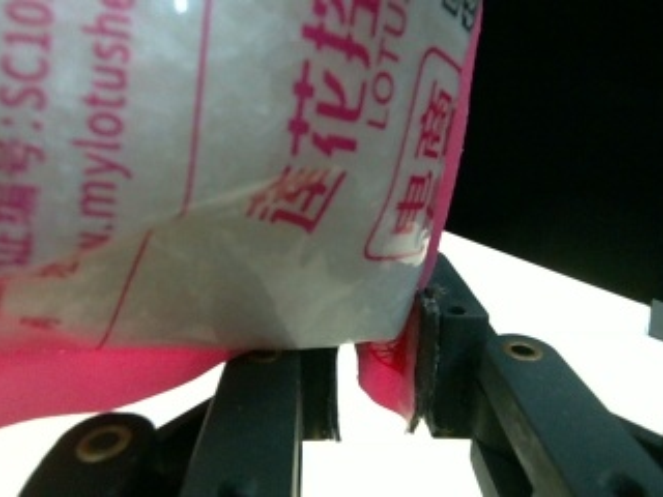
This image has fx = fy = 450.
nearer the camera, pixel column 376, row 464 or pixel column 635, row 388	pixel column 376, row 464
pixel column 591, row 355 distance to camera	8in
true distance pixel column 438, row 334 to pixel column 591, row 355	6in
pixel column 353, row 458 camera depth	6in
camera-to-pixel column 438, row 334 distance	3in
